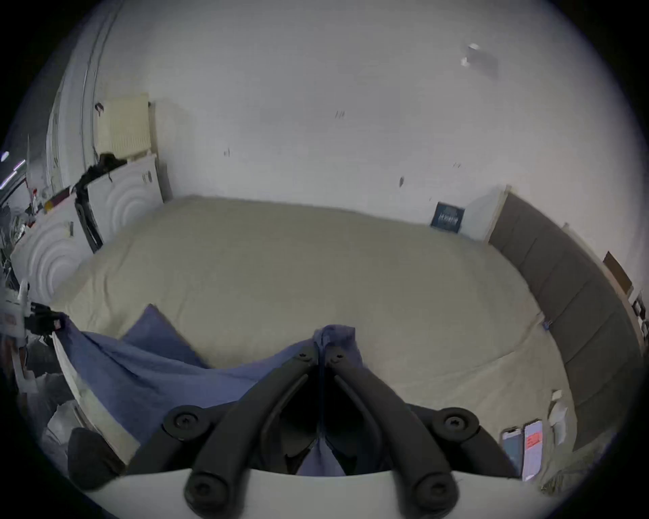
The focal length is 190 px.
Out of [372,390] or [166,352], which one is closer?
[372,390]

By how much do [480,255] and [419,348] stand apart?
2.045 feet

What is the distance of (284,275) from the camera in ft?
1.751

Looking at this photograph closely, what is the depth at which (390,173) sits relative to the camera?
0.861 metres

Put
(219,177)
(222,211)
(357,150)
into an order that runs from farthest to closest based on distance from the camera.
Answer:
(219,177)
(222,211)
(357,150)

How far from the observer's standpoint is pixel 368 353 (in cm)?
35.4

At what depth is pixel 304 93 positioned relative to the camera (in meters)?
0.689

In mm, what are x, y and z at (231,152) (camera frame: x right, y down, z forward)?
(-531, -614, 903)

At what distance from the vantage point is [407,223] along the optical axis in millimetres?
924

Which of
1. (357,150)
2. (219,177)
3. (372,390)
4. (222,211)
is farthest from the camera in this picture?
(219,177)

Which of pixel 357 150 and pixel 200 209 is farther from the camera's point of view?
pixel 200 209

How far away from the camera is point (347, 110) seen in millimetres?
717

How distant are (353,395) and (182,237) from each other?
0.897 meters

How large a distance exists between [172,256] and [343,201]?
0.841 metres

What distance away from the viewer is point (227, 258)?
58.0 centimetres

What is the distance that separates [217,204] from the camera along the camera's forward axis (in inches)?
39.41

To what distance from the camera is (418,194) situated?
89.2 cm

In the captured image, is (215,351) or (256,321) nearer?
(215,351)

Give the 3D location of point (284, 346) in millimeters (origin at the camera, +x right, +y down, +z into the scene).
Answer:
(-82, 176, 360)

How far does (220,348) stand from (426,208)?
3.513 feet

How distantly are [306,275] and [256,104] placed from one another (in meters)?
0.914

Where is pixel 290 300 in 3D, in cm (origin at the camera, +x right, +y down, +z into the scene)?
(-8.4, 9.9, 46.1)

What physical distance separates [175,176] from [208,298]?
1.192m
